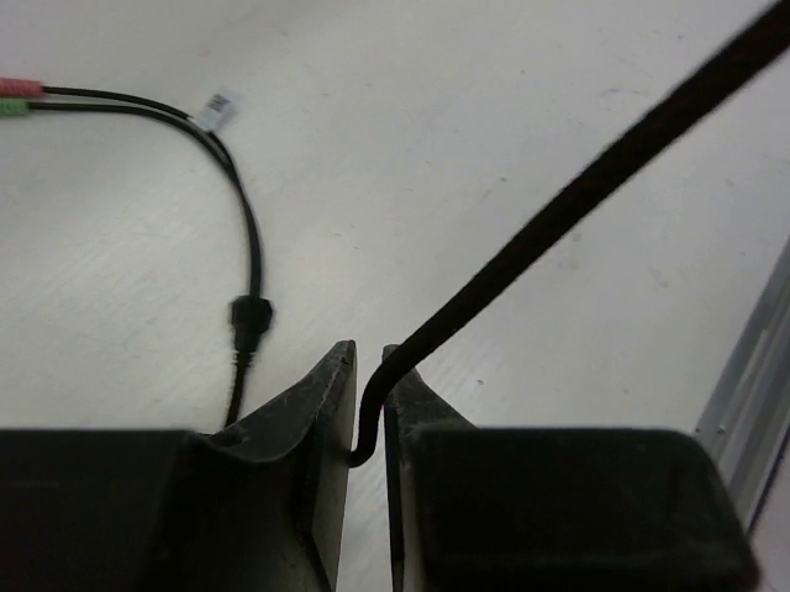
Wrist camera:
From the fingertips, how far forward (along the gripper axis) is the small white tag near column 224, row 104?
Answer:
12.7 cm
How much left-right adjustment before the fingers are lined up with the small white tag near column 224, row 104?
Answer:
left by 7.0 cm
